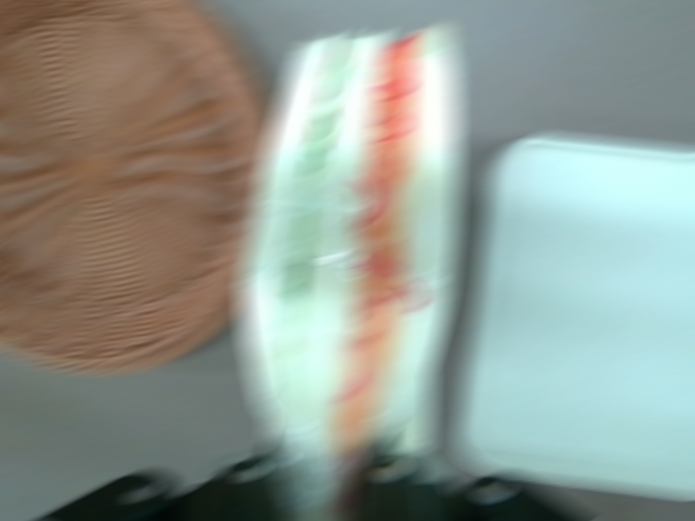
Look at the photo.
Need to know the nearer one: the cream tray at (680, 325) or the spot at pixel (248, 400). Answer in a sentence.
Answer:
The cream tray at (680, 325) is nearer.
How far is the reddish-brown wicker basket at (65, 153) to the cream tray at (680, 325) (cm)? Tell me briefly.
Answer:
Around 47.2 centimeters, point to point.
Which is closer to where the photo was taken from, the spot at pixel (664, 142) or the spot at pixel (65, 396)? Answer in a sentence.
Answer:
That's the spot at pixel (664, 142).
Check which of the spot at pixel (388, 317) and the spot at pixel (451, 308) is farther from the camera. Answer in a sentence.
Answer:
The spot at pixel (451, 308) is more distant.
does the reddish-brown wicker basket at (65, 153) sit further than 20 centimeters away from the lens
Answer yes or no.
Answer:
yes
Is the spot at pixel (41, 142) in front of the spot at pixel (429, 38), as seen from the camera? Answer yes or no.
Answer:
no
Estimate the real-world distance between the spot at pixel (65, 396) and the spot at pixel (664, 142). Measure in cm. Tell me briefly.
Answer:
About 51.5 centimeters apart.
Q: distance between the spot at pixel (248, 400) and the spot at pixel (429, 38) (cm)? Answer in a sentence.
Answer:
That's roughly 39.3 centimeters.
